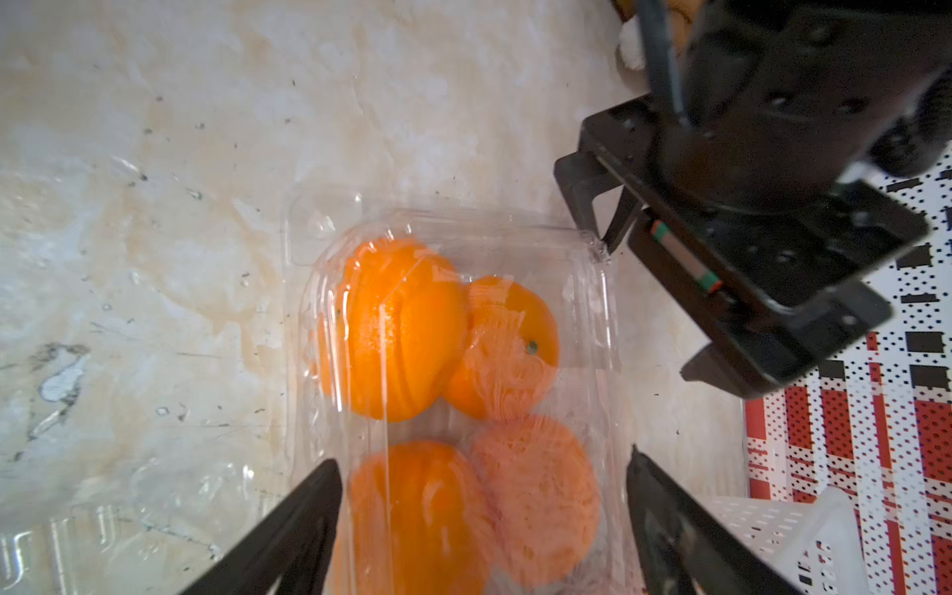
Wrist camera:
Q1. Pushed sideways the short way to the frame's border, which border does the white basket at pixel x=804, y=538 hit, right or left?
1) left
2) right
A1. 2

Q2. To get rid of the part of the white basket at pixel x=804, y=538 with a single half-width crop, which side should I cut away, left or right?
1) left
2) right
A2. 2

